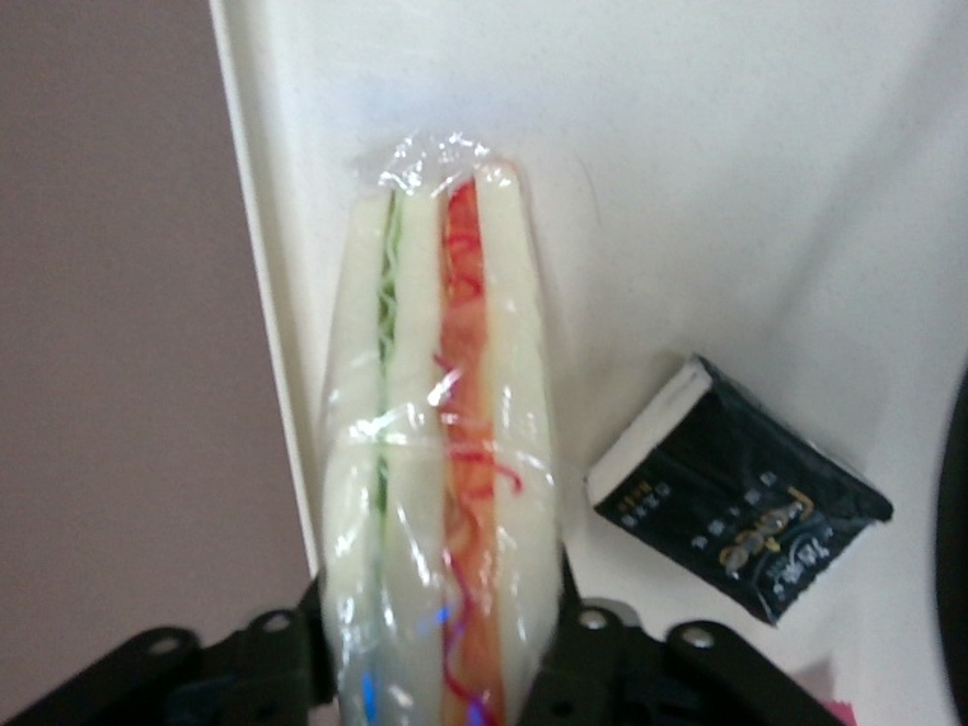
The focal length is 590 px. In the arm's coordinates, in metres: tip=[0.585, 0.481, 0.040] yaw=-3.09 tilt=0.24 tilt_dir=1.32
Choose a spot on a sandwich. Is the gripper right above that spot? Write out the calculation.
Sandwich: at (439, 454)
Spot straight below the gripper: (471, 475)
Gap right in the image: about 0.001 m
Gap up in the image: about 0.045 m
Image right, in the arm's axes = (cos(yaw), sin(yaw)) = (cos(-3.09), sin(-3.09)) = (-0.999, -0.052)
Image up, in the arm's axes = (-sin(yaw), cos(yaw)) = (0.052, -0.999)
Move = gap right * image right + gap up * image up = 0.001 * (-0.999, -0.052) + 0.045 * (0.052, -0.999) = (0.001, -0.045) m
Goal = tip + move = (0.585, 0.481) + (0.001, -0.045) = (0.586, 0.436) m
Length of the move = sqrt(0.001^2 + (-0.045)^2) = 0.045 m
Lined up (within 0.02 m)? 0.045 >= 0.02, so no
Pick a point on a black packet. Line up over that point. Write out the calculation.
Black packet: at (737, 492)
Spot straight below the gripper: (471, 475)
Gap right in the image: about 0.077 m
Gap up in the image: about 0.012 m, ignoring height (the point only appears below the landing spot because of the viewpoint)
Image right, in the arm's axes = (cos(yaw), sin(yaw)) = (cos(-3.09), sin(-3.09)) = (-0.999, -0.052)
Image up, in the arm's axes = (-sin(yaw), cos(yaw)) = (0.052, -0.999)
Move = gap right * image right + gap up * image up = 0.077 * (-0.999, -0.052) + 0.012 * (0.052, -0.999) = (-0.076, -0.016) m
Goal = tip + move = (0.585, 0.481) + (-0.076, -0.016) = (0.509, 0.465) m
Length of the move = sqrt((-0.076)^2 + (-0.016)^2) = 0.078 m
Lined up to begin with (within 0.02 m)? 0.078 >= 0.02, so no
